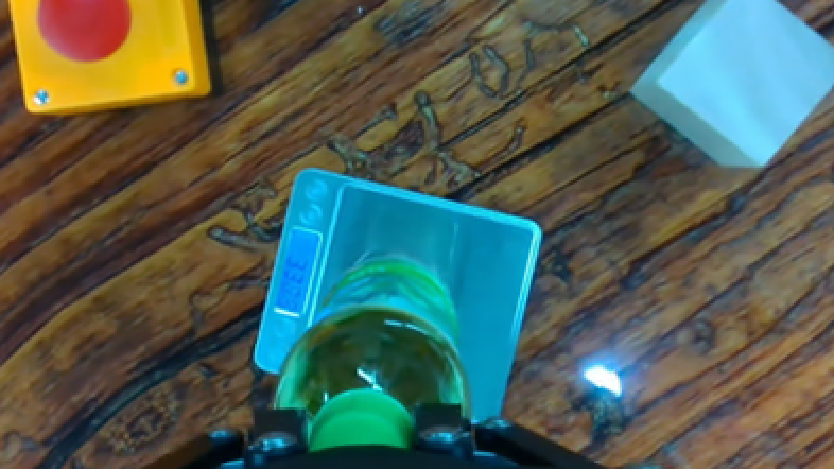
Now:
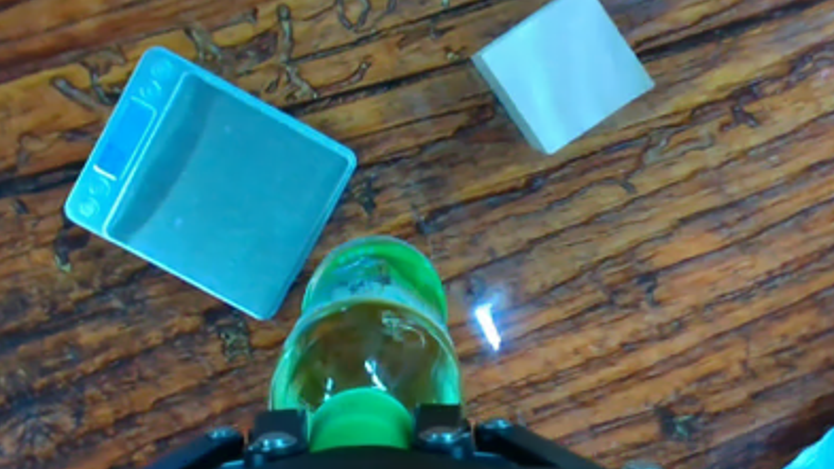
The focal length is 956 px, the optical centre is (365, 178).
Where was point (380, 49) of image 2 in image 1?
[531, 109]
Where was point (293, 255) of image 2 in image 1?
[501, 347]
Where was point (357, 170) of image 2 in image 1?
[544, 240]
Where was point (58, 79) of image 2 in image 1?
[214, 229]
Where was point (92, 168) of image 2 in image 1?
[272, 311]
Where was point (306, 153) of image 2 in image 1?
[486, 236]
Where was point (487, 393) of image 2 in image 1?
[748, 444]
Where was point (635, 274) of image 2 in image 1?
out of view
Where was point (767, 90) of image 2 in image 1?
out of view
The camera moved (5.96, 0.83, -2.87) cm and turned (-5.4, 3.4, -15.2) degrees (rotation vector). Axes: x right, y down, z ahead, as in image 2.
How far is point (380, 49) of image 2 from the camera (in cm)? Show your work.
Match in image 1: (531, 109)
Lens distortion: small
Without the rotation = (531, 109) rotated by (5.4, -3.4, 15.2) degrees = (499, 58)
Shift in x = 499 - 380 = 119 px
Pixels from centre = 499 - 365 = 134 px
Depth = (focal length * move right - pixels from centre * move ahead) / shift = (956 * 5.96 - 134 * (-2.87)) / 119 = (5697.76 - (-384.58)) / 119 = 6082.34 / 119 = 51.1 cm
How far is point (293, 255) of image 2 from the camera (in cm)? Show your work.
Match in image 1: (501, 347)
Lens distortion: small
Without the rotation = (501, 347) rotated by (5.4, -3.4, 15.2) degrees = (406, 277)
Shift in x = 406 - 293 = 113 px
Pixels from centre = 406 - 365 = 41 px
Depth = (focal length * move right - pixels from centre * move ahead) / shift = (956 * 5.96 - 41 * (-2.87)) / 113 = (5697.76 - (-117.67)) / 113 = 5815.43 / 113 = 51.5 cm
